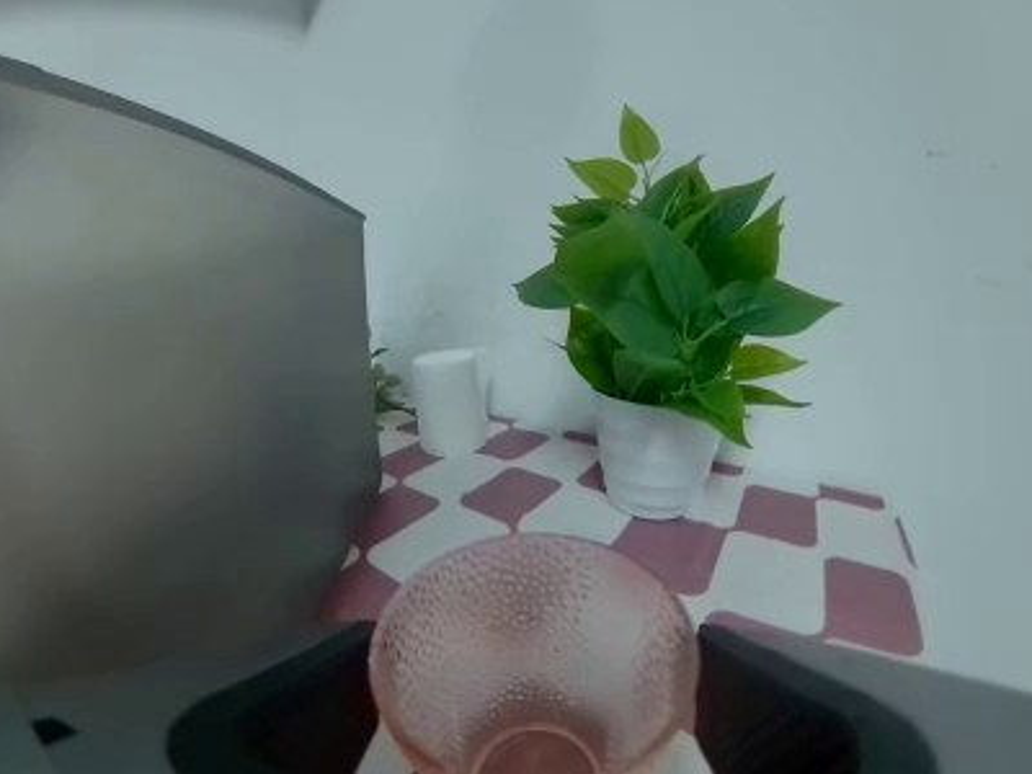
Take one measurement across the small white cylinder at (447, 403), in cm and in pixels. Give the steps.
True span ≈ 7.8 cm
Opposite edges: (413, 409), (484, 398)
Apparent span = √((484 − 413)² + (409 − 398)²) = 72 px
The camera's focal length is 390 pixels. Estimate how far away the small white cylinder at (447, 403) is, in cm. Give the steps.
Distance = focal length × true span / apparent span = 390 × 7.8 / 72 = 42.2 cm
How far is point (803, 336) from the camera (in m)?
0.304
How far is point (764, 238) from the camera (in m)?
0.222
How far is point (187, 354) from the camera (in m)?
0.103
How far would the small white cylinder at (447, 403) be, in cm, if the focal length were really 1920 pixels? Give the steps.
Distance = focal length × true span / apparent span = 1920 × 7.8 / 72 = 208.0 cm
